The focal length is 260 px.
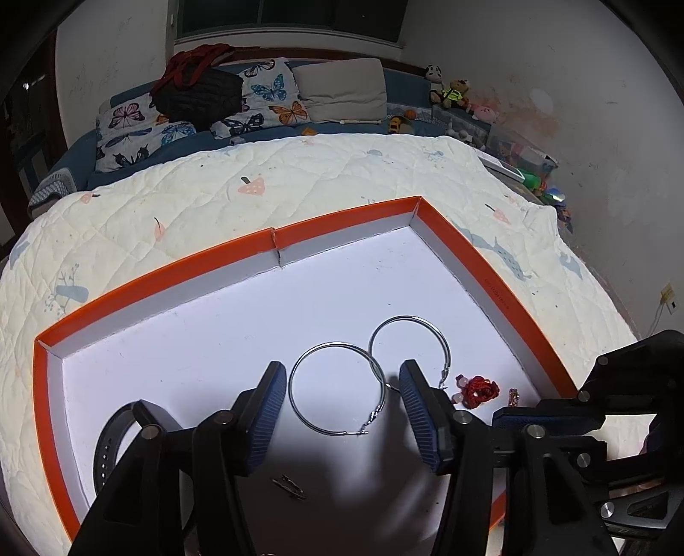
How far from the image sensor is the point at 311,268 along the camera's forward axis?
6.38 inches

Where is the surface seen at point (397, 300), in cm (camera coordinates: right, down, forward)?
(3.4, 0.3, 15.9)

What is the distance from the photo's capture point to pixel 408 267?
0.575ft

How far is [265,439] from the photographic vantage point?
3.37 inches

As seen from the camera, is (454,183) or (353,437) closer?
(353,437)

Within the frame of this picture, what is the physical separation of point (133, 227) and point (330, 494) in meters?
0.235

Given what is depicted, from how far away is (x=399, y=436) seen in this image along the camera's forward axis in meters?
0.114

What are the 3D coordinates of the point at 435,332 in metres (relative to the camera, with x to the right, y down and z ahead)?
(0.056, 0.021, 0.149)

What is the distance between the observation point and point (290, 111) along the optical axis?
116.5 centimetres

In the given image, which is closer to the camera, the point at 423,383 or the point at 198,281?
the point at 423,383

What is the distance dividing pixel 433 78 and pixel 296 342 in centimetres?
244.8

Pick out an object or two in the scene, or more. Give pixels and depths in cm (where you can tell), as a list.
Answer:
- cream quilt (257, 180): 21.4 cm
- dark bag (201, 94): 88.0 cm
- small clip (291, 488): 9.3 cm
- black watch strap (109, 441)
- orange-rimmed white tray (342, 223): 16.1 cm
- red knotted charm (481, 389): 12.6 cm

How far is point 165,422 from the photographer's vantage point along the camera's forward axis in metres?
0.089

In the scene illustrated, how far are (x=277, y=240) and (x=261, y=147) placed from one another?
0.607ft

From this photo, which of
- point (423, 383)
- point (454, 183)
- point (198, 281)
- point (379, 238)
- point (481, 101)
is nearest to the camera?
point (423, 383)

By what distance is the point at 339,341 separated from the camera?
5.43 inches

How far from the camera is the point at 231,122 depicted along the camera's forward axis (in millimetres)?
1015

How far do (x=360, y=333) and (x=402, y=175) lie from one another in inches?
7.97
